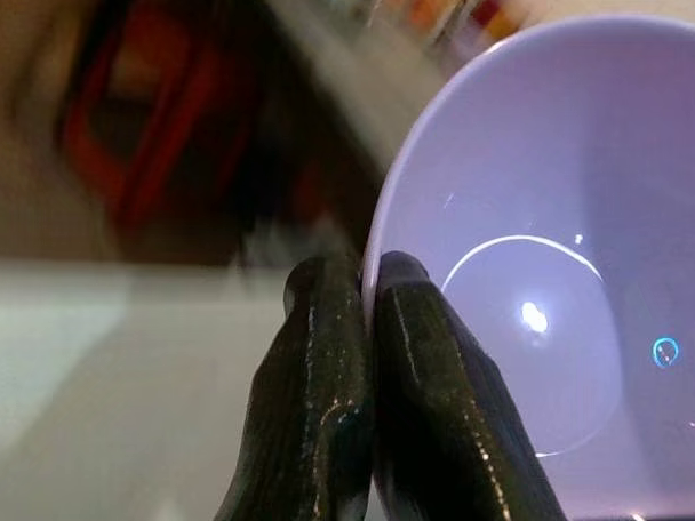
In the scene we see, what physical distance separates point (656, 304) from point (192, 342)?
0.153 m

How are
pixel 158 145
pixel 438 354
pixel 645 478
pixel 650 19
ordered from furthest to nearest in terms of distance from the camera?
pixel 158 145 → pixel 645 478 → pixel 650 19 → pixel 438 354

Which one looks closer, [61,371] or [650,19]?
[650,19]

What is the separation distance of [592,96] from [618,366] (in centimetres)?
8.0

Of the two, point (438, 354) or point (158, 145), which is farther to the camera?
point (158, 145)

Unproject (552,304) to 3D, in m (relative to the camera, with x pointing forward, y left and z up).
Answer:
(0.138, -0.061, -0.013)

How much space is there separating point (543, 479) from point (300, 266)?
47 millimetres

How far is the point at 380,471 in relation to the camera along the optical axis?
2.67 inches

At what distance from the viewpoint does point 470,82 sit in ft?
0.307

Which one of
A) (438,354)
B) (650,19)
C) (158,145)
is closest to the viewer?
(438,354)

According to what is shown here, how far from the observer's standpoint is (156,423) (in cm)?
14.1

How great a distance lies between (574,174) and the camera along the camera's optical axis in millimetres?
132

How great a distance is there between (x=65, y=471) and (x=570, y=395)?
0.140m

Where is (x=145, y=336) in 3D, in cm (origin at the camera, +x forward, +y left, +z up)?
(15.6, 6.8, -2.6)

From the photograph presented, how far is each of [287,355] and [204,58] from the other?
3.283 ft

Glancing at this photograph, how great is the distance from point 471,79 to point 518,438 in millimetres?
68

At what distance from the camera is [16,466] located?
0.374ft

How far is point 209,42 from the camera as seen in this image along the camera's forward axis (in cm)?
91.3

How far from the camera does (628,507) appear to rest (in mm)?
130

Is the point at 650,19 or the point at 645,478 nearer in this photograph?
the point at 650,19

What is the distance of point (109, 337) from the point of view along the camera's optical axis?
0.148 m

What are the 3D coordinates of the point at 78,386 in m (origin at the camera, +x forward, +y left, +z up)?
(0.134, 0.078, -0.037)

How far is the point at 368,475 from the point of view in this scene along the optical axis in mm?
61
